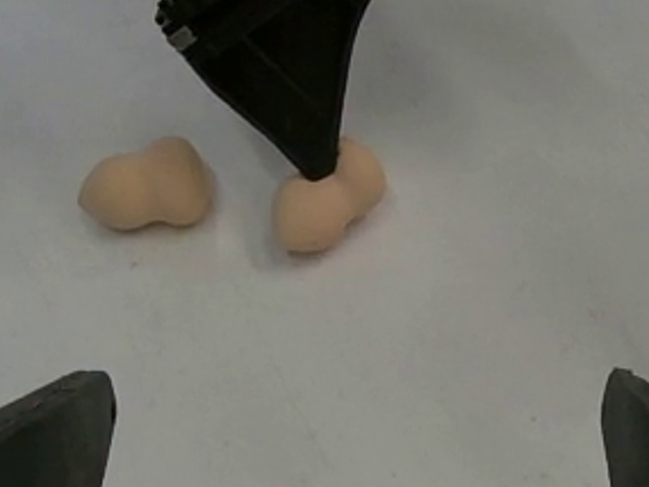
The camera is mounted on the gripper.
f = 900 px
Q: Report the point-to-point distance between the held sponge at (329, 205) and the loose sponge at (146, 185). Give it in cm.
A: 7.8
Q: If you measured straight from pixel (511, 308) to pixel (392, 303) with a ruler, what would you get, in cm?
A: 5.2
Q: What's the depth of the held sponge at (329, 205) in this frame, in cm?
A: 39.1
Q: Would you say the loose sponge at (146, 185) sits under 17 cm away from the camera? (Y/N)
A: N
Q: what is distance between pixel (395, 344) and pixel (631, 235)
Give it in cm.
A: 12.4
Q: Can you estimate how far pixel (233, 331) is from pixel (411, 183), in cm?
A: 11.1
